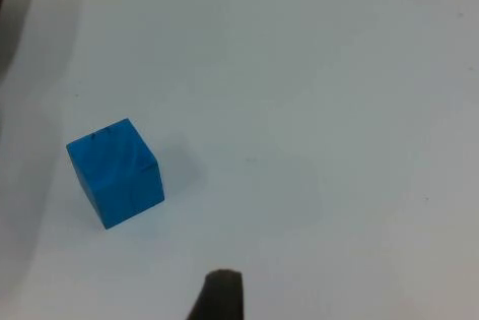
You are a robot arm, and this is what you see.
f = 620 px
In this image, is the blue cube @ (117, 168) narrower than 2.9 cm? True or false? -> False.
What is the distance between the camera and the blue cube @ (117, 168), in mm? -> 426
